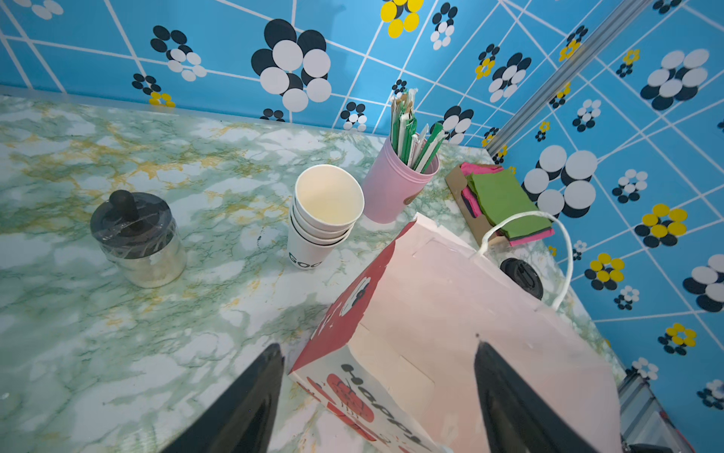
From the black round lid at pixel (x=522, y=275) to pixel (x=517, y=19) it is 54.0 cm.
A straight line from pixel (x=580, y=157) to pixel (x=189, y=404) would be 99.0 cm long.
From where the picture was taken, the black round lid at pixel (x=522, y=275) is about 45.4 cm away.
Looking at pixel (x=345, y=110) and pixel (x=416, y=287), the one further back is pixel (x=345, y=110).
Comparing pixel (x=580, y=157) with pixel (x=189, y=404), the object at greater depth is pixel (x=580, y=157).
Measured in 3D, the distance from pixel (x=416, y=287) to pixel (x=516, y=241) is 42.3 cm.
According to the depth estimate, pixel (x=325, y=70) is 53.4 cm from the camera.
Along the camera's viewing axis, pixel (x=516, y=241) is 60.2 cm out.
